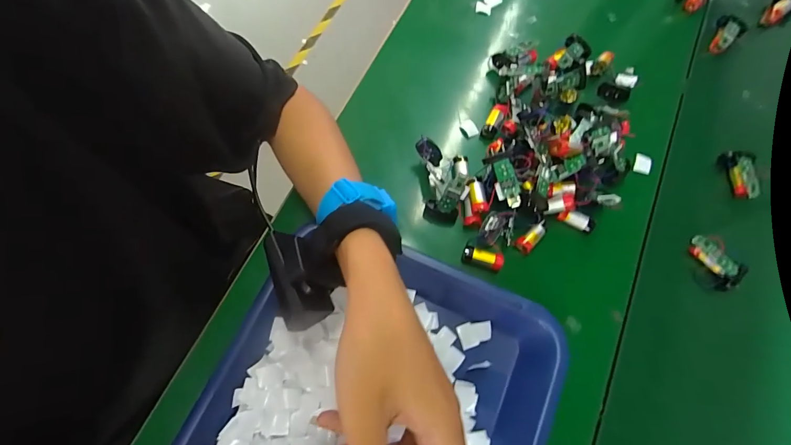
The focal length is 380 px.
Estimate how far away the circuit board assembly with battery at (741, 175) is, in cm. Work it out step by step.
Opposite edges: (738, 150), (738, 198)
Physical size ≈ 4.9 cm
Size in pixels = 198 - 150 = 48 px
Depth = focal length × physical size / size in pixels = 380 × 4.9 / 48 = 38.8 cm
